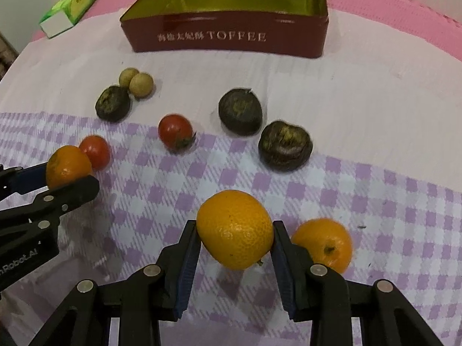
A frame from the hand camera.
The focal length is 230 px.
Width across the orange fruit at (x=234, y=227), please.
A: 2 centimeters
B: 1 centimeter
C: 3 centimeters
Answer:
C
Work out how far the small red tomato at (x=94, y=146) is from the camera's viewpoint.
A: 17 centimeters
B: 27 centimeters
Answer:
A
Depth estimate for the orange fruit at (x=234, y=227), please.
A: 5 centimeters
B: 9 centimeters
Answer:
B
